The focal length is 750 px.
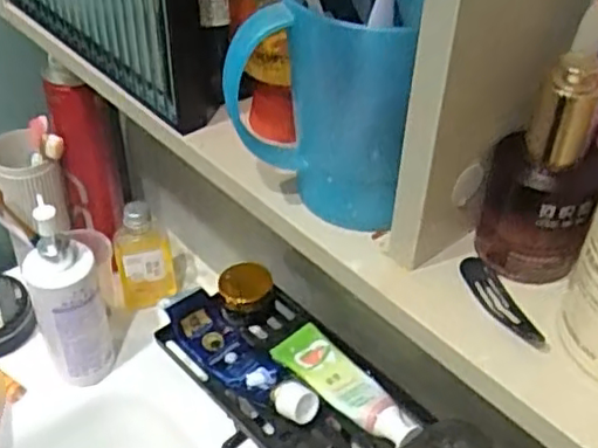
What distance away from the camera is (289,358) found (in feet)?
1.93

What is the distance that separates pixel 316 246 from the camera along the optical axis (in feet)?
1.22

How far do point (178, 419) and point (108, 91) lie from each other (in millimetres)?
315

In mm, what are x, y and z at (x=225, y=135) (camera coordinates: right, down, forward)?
(-43, -52, 436)

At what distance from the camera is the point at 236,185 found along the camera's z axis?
0.41 metres

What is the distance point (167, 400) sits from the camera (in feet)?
2.17

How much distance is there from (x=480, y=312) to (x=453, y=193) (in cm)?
5.5

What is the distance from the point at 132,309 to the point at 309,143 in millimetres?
437

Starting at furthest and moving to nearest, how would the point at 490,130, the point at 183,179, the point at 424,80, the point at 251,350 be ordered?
the point at 183,179, the point at 251,350, the point at 490,130, the point at 424,80

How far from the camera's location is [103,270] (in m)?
0.71

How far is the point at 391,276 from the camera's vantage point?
0.35m

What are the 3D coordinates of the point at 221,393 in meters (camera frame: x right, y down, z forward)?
(-0.060, 0.131, 0.573)

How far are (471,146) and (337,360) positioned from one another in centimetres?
29.1

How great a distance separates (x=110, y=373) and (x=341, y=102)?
0.45 meters

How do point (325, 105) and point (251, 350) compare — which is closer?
point (325, 105)

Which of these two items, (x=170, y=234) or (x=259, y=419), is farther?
(x=170, y=234)

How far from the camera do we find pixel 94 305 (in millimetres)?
623

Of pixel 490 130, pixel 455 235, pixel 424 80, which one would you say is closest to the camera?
pixel 424 80

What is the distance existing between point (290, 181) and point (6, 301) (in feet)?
1.49

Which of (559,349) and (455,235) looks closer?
(559,349)

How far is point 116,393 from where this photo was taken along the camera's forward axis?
66.6 cm

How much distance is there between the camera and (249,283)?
0.62m

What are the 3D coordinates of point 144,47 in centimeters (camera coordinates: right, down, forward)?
(-9.1, -10.4, 43.8)
